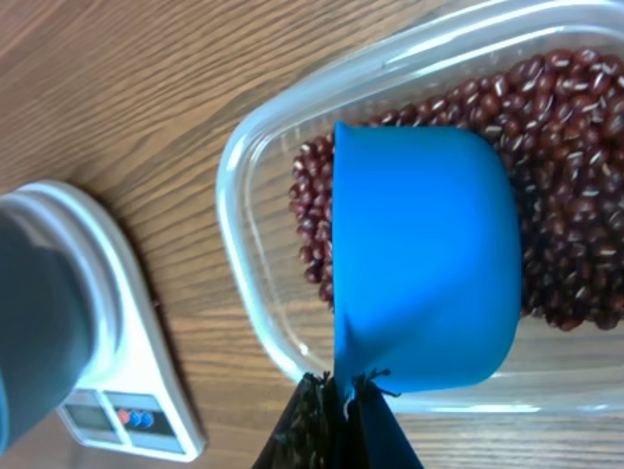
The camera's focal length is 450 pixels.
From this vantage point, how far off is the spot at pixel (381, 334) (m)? 0.101 metres
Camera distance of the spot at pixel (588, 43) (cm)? 12.2 centimetres
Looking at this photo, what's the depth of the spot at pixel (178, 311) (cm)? 31.8 centimetres
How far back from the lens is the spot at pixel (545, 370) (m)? 0.196 metres
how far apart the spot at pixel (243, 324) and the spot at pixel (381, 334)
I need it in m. 0.200 metres
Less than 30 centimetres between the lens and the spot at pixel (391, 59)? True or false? true
